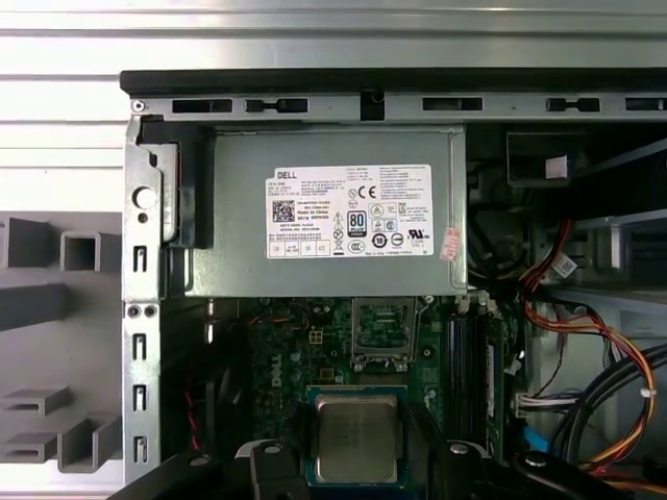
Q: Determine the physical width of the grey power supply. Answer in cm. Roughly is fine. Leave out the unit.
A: 8
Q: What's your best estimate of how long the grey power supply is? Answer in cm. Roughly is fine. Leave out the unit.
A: 12
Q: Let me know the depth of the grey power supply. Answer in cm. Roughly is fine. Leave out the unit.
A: 19
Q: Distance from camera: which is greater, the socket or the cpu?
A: socket
